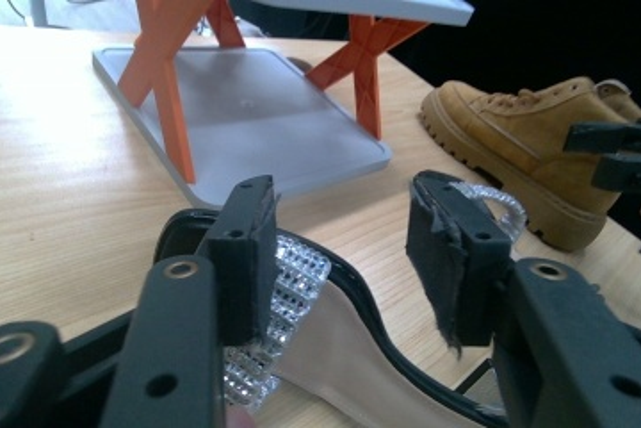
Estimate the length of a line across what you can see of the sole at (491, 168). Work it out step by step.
True span ≈ 25.7 cm
Edges: (422, 117), (591, 241)
Span in the image = √((591 - 422)² + (241 - 117)²) = 210 px
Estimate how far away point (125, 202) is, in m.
0.281
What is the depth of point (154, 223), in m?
0.276
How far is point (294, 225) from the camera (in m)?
0.322
